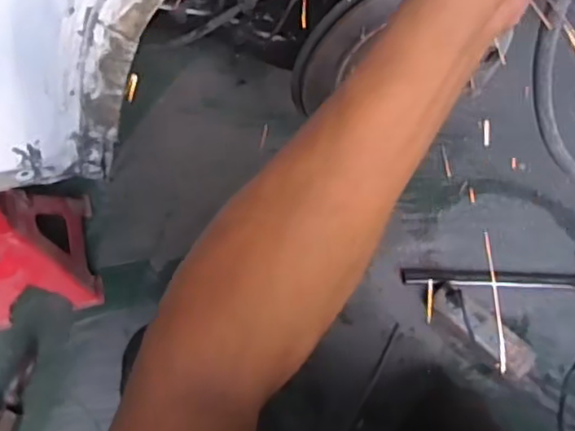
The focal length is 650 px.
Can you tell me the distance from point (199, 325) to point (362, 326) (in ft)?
2.46

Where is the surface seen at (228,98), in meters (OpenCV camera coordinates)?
(-0.110, -0.218, 1.219)

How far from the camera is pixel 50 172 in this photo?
67.4cm

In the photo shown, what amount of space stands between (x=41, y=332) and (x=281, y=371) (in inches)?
30.35

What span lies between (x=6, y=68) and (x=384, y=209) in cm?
39.8

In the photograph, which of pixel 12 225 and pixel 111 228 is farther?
pixel 111 228

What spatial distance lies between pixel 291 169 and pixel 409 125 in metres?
0.06

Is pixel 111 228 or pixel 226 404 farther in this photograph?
pixel 111 228

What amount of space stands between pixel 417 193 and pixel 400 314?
9.27 inches

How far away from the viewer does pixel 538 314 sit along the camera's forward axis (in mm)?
1058

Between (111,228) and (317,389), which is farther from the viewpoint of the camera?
(111,228)

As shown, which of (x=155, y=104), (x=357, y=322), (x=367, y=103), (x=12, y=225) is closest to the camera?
(x=367, y=103)

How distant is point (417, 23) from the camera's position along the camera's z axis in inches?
12.06

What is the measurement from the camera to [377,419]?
979 mm

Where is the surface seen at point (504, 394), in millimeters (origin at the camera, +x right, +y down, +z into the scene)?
(332, 274, 997)

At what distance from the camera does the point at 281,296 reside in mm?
326

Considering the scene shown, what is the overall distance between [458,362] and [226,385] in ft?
2.54

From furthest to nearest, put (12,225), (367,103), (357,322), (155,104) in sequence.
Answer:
1. (155,104)
2. (357,322)
3. (12,225)
4. (367,103)

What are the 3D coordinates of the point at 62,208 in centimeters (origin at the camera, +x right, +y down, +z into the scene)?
(-35.9, -1.0, 104.0)

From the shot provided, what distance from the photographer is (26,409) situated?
0.97 metres

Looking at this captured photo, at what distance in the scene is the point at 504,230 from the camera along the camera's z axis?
3.716 ft

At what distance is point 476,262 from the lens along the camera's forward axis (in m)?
1.11

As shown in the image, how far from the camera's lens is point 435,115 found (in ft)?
1.08
